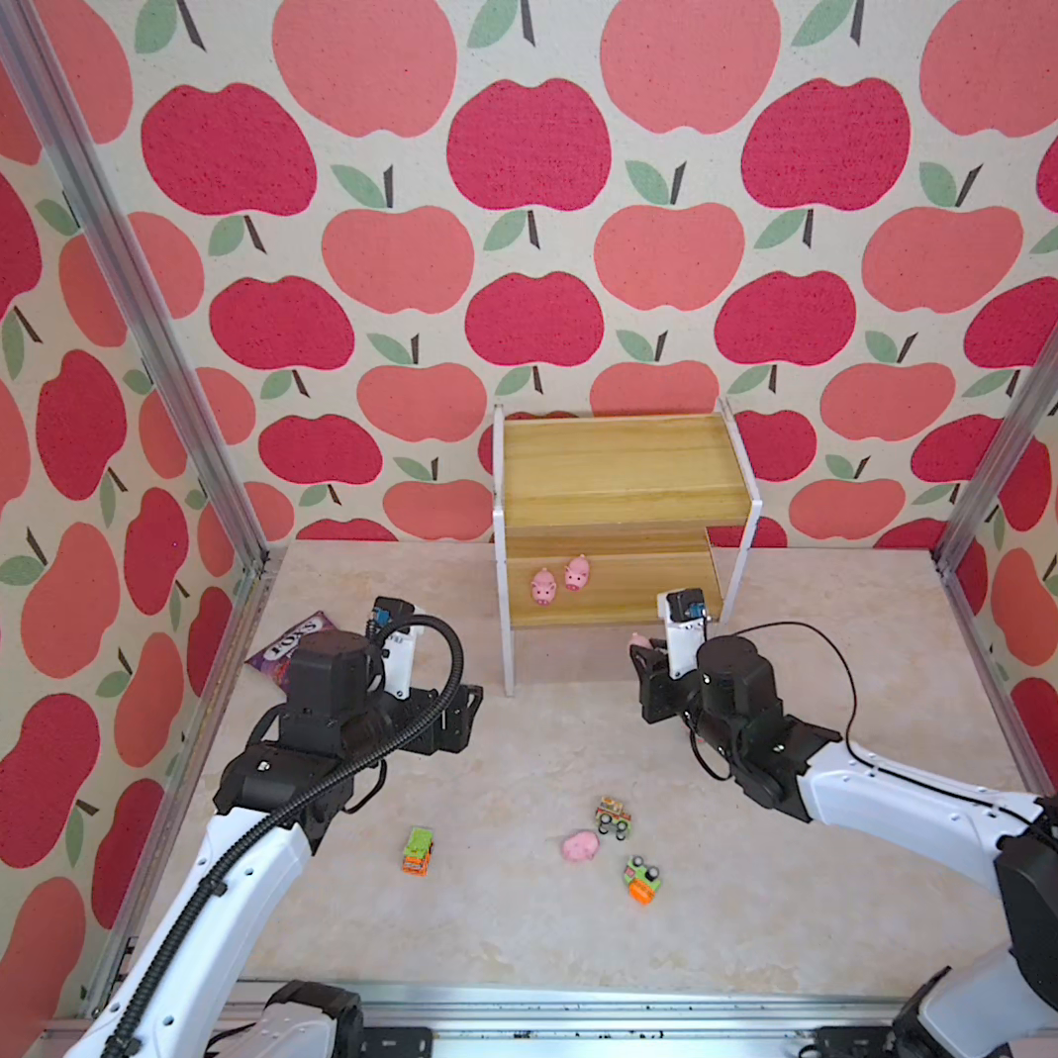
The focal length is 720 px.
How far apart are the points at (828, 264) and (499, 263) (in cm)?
41.7
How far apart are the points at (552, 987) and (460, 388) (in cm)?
79.0
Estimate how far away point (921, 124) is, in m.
0.807
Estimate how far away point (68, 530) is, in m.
0.807
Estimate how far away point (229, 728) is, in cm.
102.3
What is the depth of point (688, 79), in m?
0.783
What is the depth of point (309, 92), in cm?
77.8
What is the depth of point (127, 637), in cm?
91.9
